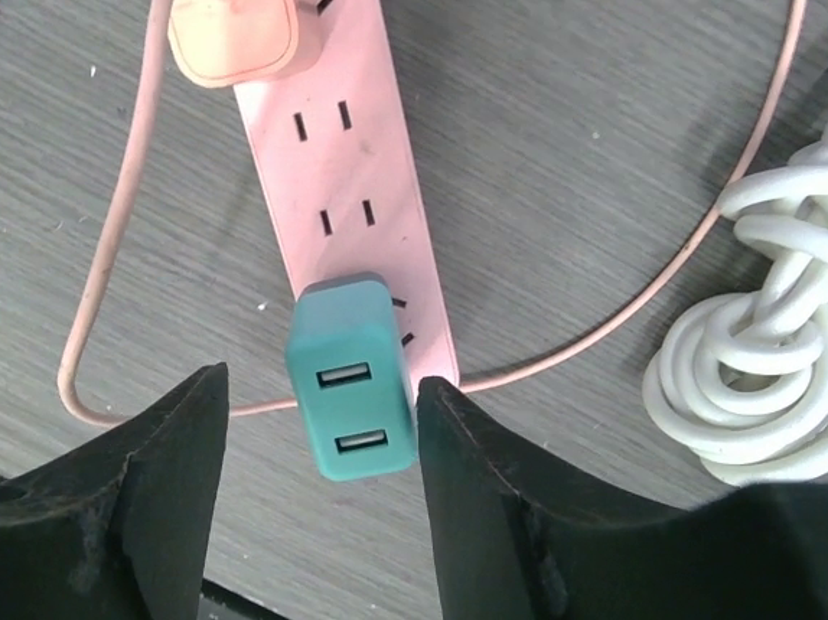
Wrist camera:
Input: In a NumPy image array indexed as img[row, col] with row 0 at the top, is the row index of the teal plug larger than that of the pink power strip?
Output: yes
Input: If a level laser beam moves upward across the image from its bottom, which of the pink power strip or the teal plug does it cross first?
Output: the teal plug
